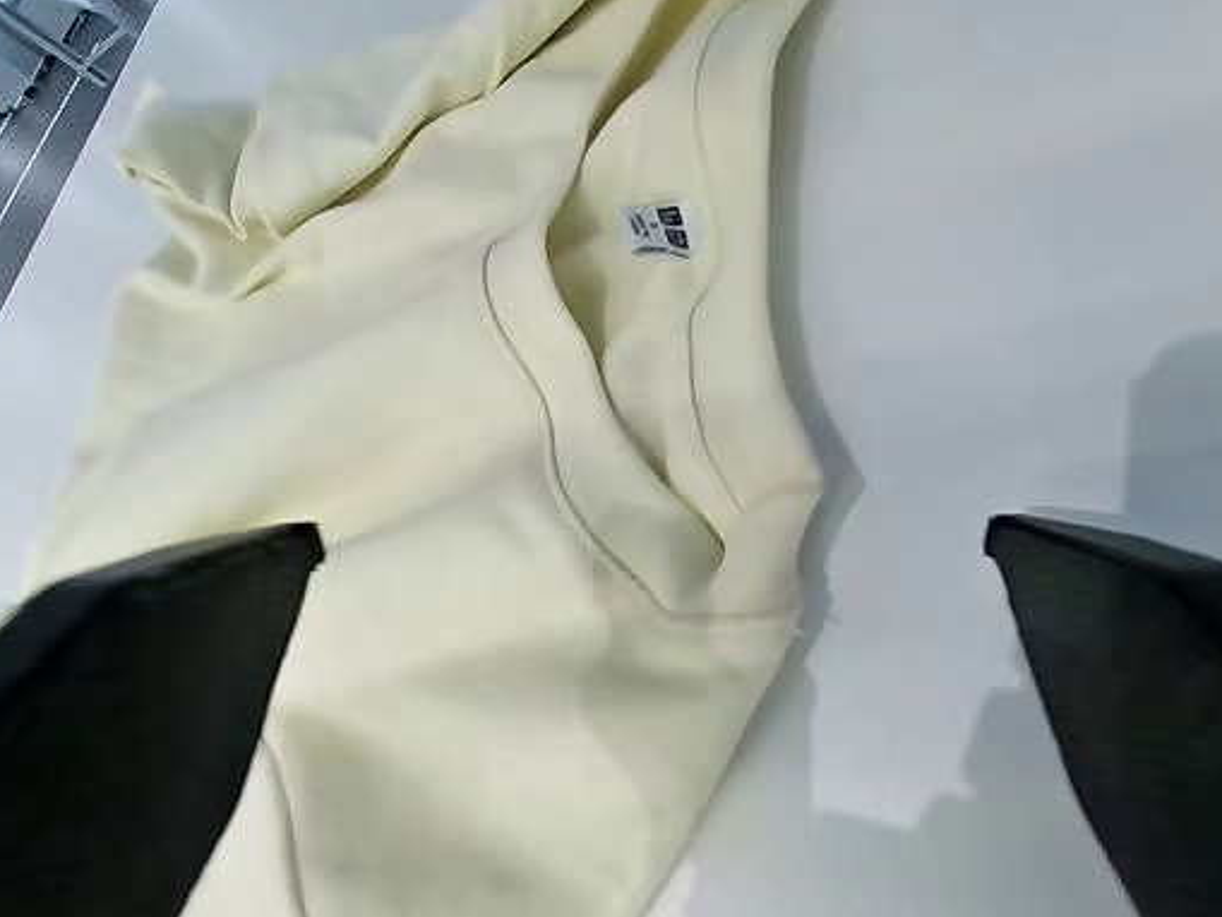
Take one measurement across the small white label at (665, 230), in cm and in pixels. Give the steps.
Real size ~ 1.3 cm
Edges: (627, 230), (687, 230)
Apparent size = 687 - 627 = 60 px
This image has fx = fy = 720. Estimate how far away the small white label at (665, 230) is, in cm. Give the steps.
Depth = focal length * real size / apparent size = 720 * 1.3 / 60 = 15.6 cm
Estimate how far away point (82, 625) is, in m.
0.06
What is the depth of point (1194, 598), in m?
0.06
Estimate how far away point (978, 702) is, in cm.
11.0
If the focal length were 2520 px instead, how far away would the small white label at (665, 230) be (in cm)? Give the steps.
Depth = focal length * real size / apparent size = 2520 * 1.3 / 60 = 54.6 cm
